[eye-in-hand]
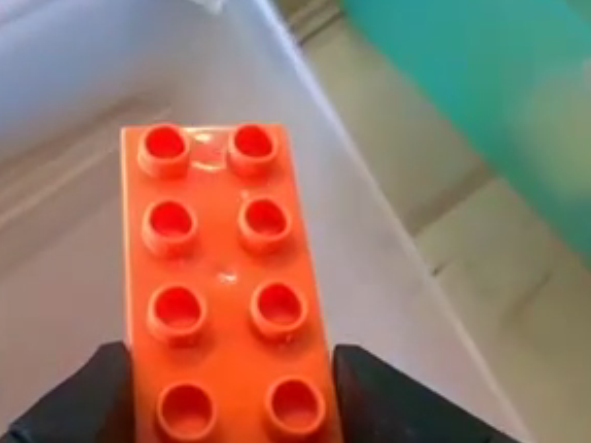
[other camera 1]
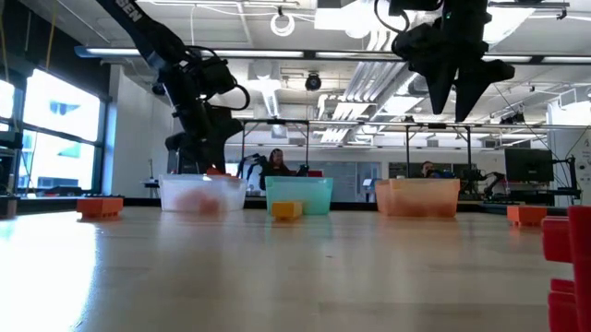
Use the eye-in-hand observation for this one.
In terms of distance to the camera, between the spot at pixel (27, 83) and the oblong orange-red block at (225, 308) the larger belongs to the spot at pixel (27, 83).
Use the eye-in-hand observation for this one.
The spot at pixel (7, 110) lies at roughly 166 mm from the camera.
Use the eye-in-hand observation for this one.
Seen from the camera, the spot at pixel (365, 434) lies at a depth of 87 mm.
